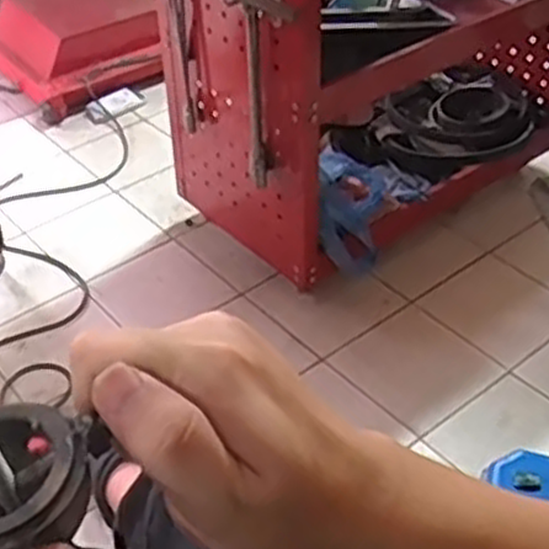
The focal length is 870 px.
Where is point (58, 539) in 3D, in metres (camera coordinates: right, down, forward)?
(-0.057, 0.069, 0.231)

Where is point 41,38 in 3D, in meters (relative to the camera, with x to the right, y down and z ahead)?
(-0.566, -0.572, 2.052)

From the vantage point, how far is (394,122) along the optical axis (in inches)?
67.44

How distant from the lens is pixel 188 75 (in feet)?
4.646

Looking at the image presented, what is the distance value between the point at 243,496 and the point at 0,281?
1414mm

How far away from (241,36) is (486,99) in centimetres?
70.2

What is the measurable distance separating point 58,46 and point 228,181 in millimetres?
760

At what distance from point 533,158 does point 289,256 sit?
74.3 cm

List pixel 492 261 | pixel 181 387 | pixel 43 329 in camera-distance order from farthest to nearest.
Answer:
pixel 492 261 > pixel 43 329 > pixel 181 387

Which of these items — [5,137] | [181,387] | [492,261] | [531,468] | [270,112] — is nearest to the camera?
[181,387]

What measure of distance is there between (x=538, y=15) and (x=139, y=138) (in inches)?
34.77

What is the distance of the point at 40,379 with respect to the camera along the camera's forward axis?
54.10 inches

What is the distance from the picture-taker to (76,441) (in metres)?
0.244

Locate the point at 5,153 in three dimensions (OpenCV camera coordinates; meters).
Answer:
(-0.604, -0.272, 1.913)

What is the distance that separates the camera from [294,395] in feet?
0.931

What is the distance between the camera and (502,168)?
1784mm

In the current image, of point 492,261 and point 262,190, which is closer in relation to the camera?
point 262,190

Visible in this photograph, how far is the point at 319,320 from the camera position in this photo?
148.7cm

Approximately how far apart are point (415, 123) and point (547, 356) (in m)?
0.570

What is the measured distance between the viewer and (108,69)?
2.024m

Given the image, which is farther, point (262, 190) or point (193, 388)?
point (262, 190)

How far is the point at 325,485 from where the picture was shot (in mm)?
278

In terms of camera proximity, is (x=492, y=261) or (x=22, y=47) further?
(x=22, y=47)
